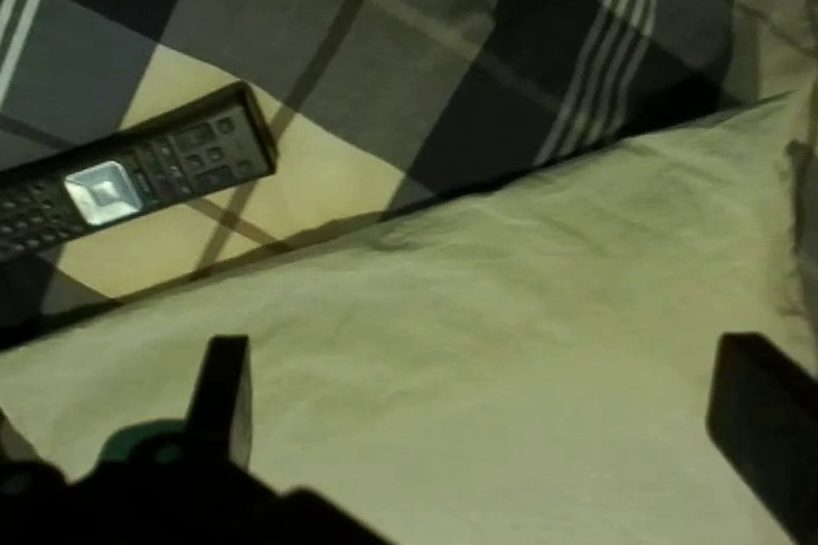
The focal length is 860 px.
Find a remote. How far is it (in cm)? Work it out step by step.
Location: (108, 177)
Edge pixels: (91, 142), (120, 222)
Span in the image = √((120 - 91)² + (222 - 142)²) = 85 px
Actual span ≈ 4.7 cm
Distance from the camera = focal length × actual span / span in the image = 860 × 4.7 / 85 = 47.6 cm
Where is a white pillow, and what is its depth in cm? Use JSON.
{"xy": [567, 270], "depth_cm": 46.9}
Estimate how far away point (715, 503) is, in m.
0.510
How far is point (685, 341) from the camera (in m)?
0.473
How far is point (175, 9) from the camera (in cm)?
44.3
